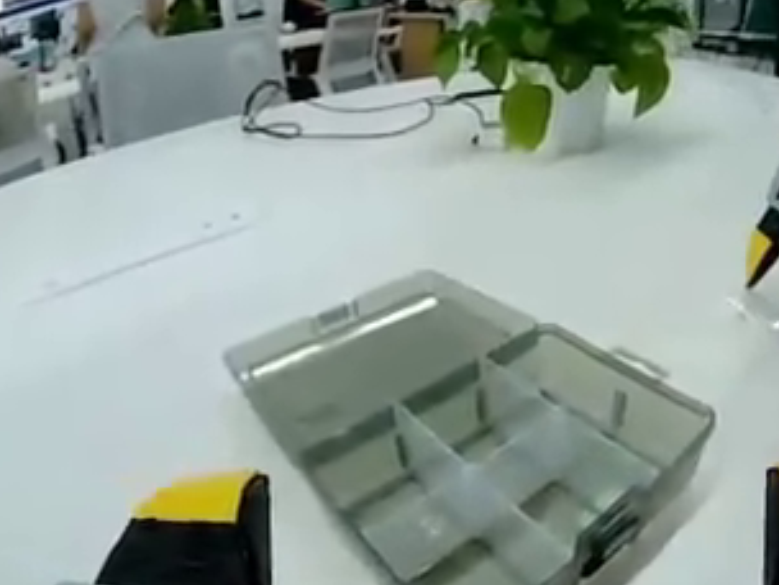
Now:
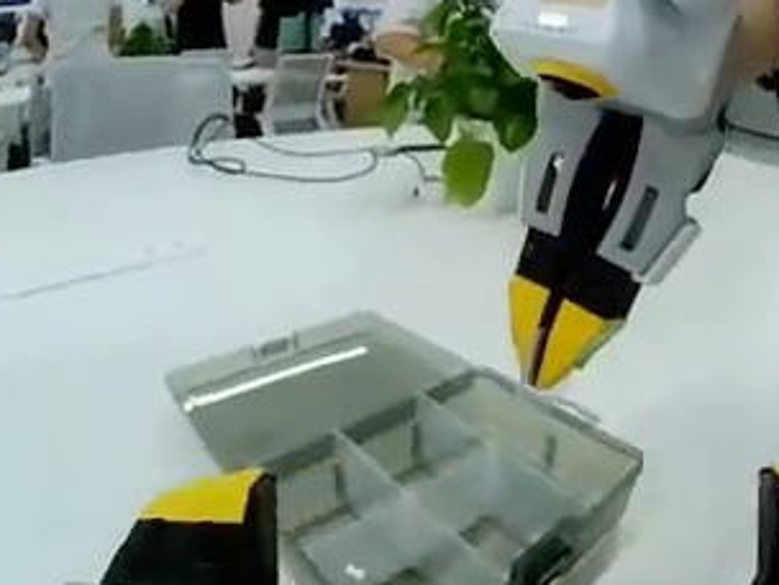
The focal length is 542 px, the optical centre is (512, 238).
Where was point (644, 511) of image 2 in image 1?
[716, 468]
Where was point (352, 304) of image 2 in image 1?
[413, 263]
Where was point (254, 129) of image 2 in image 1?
[311, 90]
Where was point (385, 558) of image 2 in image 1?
[448, 531]
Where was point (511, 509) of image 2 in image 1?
[577, 474]
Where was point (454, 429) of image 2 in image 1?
[519, 392]
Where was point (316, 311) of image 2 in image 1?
[377, 272]
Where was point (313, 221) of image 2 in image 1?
[372, 179]
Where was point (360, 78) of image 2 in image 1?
[413, 28]
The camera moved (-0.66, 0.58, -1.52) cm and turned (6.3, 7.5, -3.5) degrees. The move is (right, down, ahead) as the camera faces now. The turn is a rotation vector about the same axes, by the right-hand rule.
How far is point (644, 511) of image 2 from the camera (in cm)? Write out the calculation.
Same point in image 1: (716, 468)
Lens distortion: too large to triangulate
Depth ~ 26.9 cm
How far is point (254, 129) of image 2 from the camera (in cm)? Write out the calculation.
Same point in image 1: (311, 90)
Lens distortion: too large to triangulate
Depth ~ 278.1 cm
